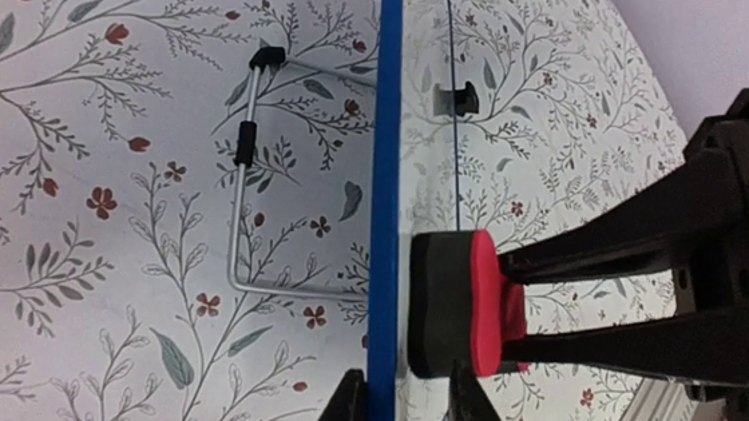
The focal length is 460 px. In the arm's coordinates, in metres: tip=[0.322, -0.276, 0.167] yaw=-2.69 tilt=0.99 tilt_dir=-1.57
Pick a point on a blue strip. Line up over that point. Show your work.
Blue strip: pixel (388, 114)
Where the gripper would land: (403, 385)
Gap right in the picture ≈ -0.012 m
Gap up in the picture ≈ 0.062 m
Picture right, in the arm's axes = (cos(yaw), sin(yaw)) = (cos(-2.69), sin(-2.69)) = (-0.900, -0.436)
Picture up, in the arm's axes = (-sin(yaw), cos(yaw)) = (0.436, -0.900)
Move = gap right × picture right + gap up × picture up = -0.012 × (-0.900, -0.436) + 0.062 × (0.436, -0.900) = (0.038, -0.051) m
Target = tip + move = (0.322, -0.276) + (0.038, -0.051) = (0.360, -0.327) m
Length of the move = √(0.038² + (-0.051)²) = 0.064 m
Lined up already (within 0.02 m)? 0.064 ≥ 0.02, so no
